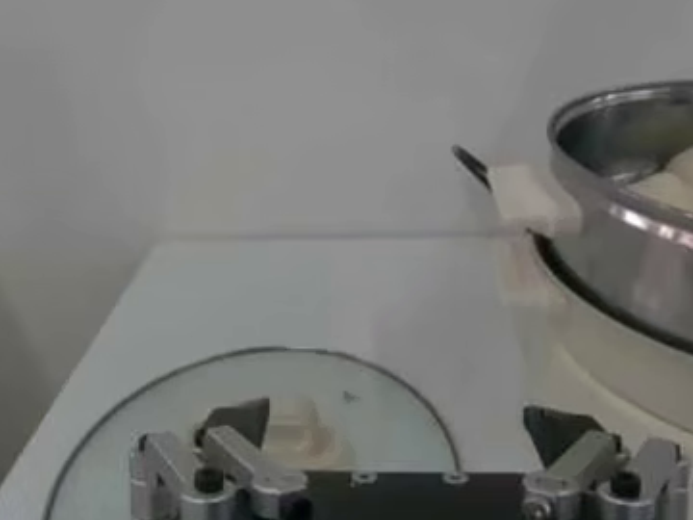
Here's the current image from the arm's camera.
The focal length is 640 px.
Input: In the actual world, the surface at x=649, y=27 is how far from the surface at x=582, y=41? No need to be exact.
Output: 3 in
Input: Could you tell me how far apart the surface at x=128, y=384 and the surface at x=353, y=293 really are? No need to be exact.
Output: 9 in
Input: Under 10 in from the camera, the surface at x=522, y=270?
Output: Nope
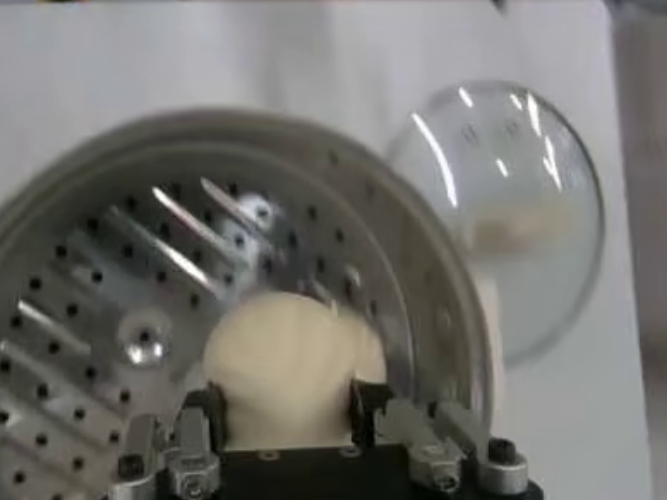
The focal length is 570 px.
Input: In the actual world, the surface at x=276, y=403 is how far from the surface at x=323, y=83? No need to be exact.
Output: 15 in
Input: Could you tell me how far apart the surface at x=278, y=9 and the surface at x=38, y=454 really are? No need to be exact.
Output: 16 in
Input: Under 10 in from the camera, the surface at x=323, y=83?
Output: Nope
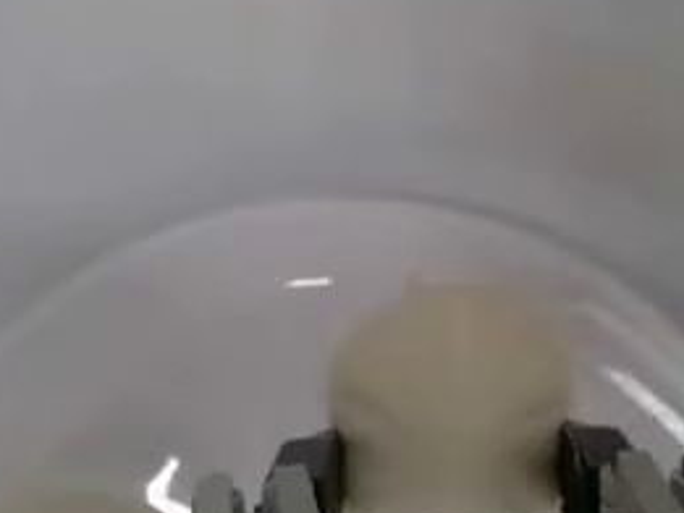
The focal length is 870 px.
Input: In the actual world, the surface at x=397, y=425 is how far from the plate at pixel x=90, y=357? No need to be exact.
Output: 5 in
Input: Could you tell me how far apart the surface at x=252, y=121 and the surface at x=279, y=380 really are? No need to be exact.
Output: 4 in
Input: Under 4.7 in from the camera, the plate at pixel x=90, y=357?
Output: Nope
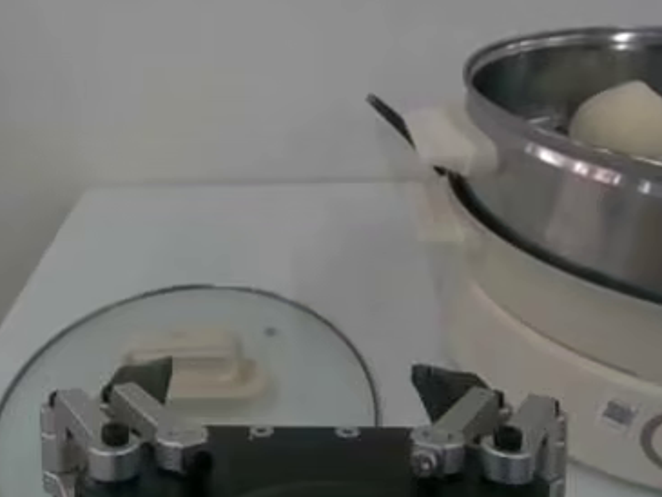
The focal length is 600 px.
Input: In the actual world, the surface at x=44, y=69 is how far from the steamer at pixel x=659, y=202? No need to be exact.
Output: 24 in
Input: Could you tell me how far apart the surface at x=541, y=189 and the surface at x=205, y=249 really are? No need to be exact.
Output: 14 in
Input: Under 24 in from the camera, the steamer at pixel x=659, y=202?
Output: Yep
